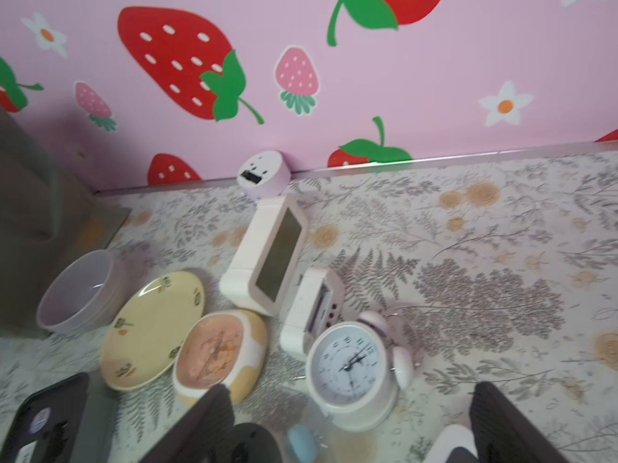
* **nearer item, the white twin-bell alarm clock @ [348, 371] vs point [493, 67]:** white twin-bell alarm clock @ [348, 371]
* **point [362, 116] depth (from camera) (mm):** 472
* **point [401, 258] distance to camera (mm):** 387
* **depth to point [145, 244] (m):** 0.624
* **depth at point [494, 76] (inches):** 14.4
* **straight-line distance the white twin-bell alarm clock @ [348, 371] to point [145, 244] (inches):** 18.6
